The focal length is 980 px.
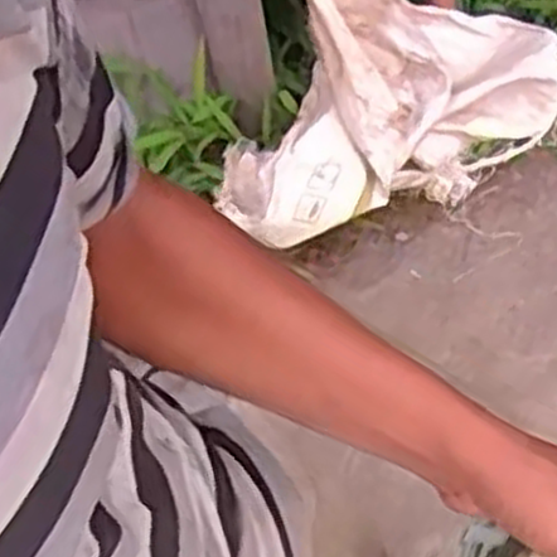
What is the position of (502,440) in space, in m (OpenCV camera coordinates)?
(0.115, 0.083, 0.500)

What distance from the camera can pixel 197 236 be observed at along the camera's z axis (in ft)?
1.591

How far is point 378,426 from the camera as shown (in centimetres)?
51.2

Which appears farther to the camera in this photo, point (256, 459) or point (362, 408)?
point (256, 459)

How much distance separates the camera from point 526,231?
5.175 ft

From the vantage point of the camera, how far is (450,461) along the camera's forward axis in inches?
19.92

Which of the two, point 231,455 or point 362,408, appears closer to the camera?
point 362,408

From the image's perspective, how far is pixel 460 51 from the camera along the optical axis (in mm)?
1583

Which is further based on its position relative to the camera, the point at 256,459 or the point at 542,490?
the point at 256,459

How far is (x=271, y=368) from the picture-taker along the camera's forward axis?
1.668 ft

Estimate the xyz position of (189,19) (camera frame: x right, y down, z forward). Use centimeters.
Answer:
(-13.6, -40.1, 152.4)

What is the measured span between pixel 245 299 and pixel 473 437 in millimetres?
137

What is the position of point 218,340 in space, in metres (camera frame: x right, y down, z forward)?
(-0.030, 0.031, 0.502)

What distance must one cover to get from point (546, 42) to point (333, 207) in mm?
479

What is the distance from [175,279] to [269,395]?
83 millimetres

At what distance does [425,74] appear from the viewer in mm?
1507

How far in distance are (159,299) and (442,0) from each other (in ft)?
4.344

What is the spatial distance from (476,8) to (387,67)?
33.2 centimetres

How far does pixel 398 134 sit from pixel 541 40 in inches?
13.63

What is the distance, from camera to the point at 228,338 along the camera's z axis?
49.9 centimetres

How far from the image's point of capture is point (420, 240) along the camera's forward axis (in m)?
1.579
